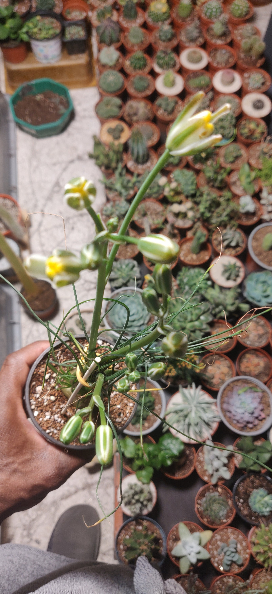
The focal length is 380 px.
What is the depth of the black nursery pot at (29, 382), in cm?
95.3
